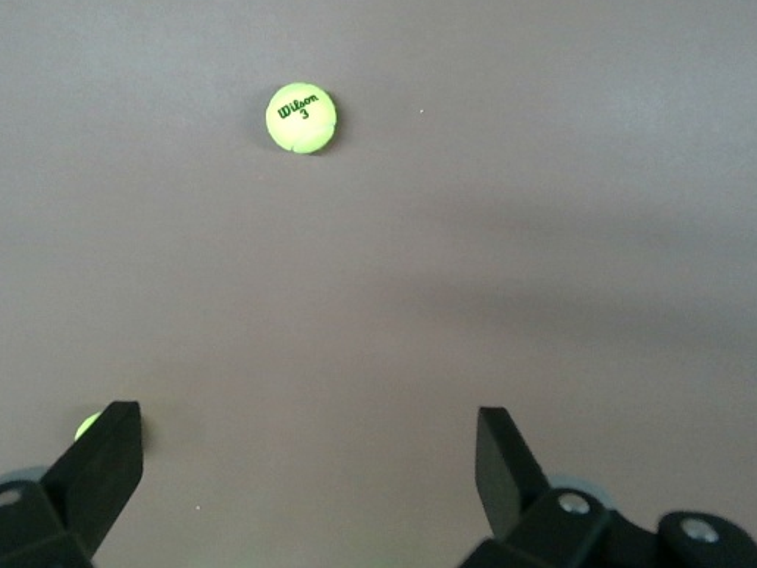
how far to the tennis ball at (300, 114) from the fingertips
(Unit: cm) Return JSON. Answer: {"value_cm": 41}
